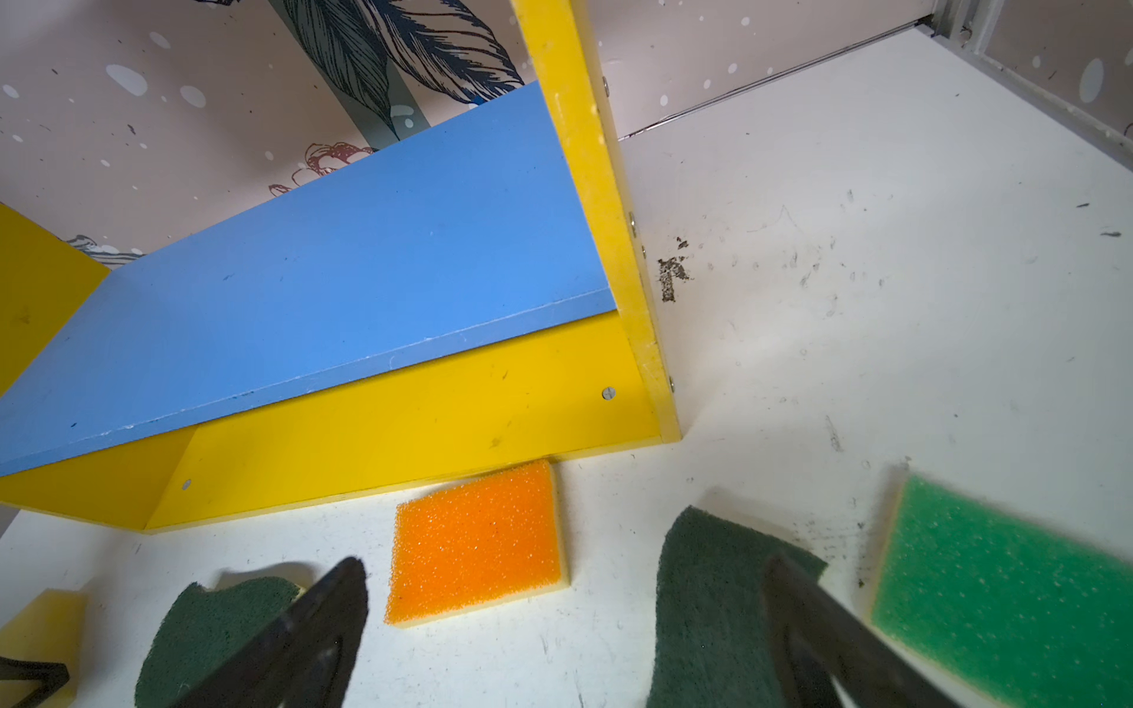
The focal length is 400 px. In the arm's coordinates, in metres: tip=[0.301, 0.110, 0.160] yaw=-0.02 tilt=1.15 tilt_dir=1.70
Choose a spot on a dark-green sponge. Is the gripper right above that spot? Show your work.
Dark-green sponge: pixel (706, 600)
Where the gripper would land: (653, 631)
Offset right in the picture ≈ 0.027 m
Offset up in the picture ≈ 0.011 m
Picture right, in the arm's axes = (cos(yaw), sin(yaw)) = (cos(-0.02), sin(-0.02)) = (1.000, -0.020)
Picture up, in the arm's axes = (-sin(yaw), cos(yaw)) = (0.020, 1.000)
Move = offset right × picture right + offset up × picture up = 0.027 × (1.000, -0.020) + 0.011 × (0.020, 1.000) = (0.027, 0.010) m
New position = tip + move = (0.301, 0.110) + (0.027, 0.010) = (0.328, 0.120) m
Distance to move = √(0.027² + 0.010²) = 0.029 m
Lined up (within 0.02 m)? 0.029 ≥ 0.02, so no
